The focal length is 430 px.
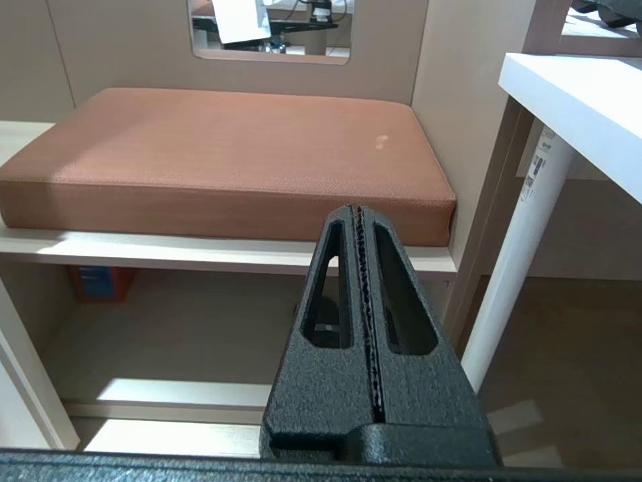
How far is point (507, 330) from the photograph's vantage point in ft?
3.494

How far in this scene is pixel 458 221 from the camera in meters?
0.616

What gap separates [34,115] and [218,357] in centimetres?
68.0

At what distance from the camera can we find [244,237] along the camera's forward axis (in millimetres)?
639

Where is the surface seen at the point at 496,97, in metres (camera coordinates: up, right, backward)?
(0.167, 0.205, -0.504)

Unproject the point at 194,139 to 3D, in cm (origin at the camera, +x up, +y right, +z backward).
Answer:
(16.8, -21.0, -71.2)

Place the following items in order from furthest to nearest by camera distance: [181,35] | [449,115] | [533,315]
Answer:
[533,315]
[181,35]
[449,115]

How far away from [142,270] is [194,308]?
0.617 feet

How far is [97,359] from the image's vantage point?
855mm

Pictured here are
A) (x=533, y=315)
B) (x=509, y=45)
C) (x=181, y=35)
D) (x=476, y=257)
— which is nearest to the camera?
(x=509, y=45)

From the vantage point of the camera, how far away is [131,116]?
30.54 inches

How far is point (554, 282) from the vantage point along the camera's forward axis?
1206 mm

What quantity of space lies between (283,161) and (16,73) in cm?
67.5

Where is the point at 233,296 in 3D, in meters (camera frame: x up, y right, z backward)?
(-0.130, -0.206, -1.009)

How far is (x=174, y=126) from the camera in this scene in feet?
2.455

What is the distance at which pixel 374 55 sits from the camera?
903mm

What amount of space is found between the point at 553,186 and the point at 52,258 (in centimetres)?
64.3

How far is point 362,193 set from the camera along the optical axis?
2.002 ft

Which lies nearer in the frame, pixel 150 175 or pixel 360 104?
pixel 150 175

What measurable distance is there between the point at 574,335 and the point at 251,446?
0.815m

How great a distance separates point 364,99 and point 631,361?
877 mm

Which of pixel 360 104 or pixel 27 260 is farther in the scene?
pixel 360 104
